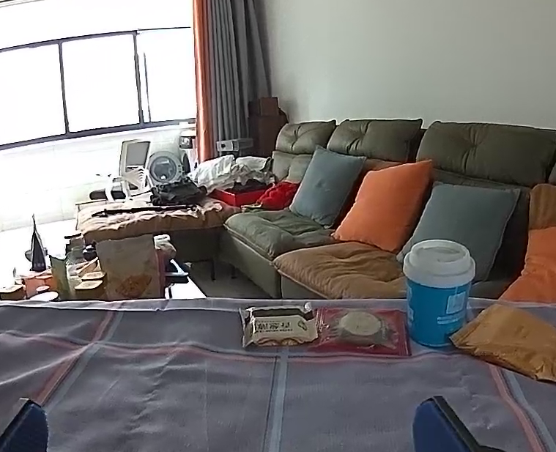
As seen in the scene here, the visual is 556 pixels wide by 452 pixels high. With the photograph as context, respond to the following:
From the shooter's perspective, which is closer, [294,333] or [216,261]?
[294,333]

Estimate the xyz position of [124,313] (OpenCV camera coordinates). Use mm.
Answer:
(-146, 83, 405)

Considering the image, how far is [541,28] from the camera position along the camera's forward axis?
4.734 feet

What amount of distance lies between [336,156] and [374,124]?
270 millimetres

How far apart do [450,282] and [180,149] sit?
14.681 feet

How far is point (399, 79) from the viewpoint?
7.707ft

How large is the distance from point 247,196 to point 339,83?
1011mm

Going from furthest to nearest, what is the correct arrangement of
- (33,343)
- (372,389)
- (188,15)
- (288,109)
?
1. (188,15)
2. (288,109)
3. (33,343)
4. (372,389)

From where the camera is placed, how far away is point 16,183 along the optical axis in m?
4.073

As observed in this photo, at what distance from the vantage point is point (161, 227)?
236.8 centimetres

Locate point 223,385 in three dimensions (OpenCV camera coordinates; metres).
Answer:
(-0.037, 0.111, 0.299)

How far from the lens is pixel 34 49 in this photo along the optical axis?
3.945 metres

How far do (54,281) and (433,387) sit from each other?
1.229 meters

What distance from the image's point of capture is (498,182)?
1511 mm

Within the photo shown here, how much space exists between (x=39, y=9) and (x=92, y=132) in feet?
4.745

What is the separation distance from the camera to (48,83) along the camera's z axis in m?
4.076

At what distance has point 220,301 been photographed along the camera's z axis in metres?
0.427

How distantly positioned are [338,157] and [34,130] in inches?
133.73

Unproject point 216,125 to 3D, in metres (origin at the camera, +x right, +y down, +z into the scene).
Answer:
(-0.511, -0.862, 3.763)

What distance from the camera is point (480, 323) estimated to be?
13.71 inches

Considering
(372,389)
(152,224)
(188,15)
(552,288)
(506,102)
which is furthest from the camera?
(188,15)

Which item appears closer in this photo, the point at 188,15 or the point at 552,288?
the point at 552,288

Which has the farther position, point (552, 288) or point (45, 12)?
point (45, 12)
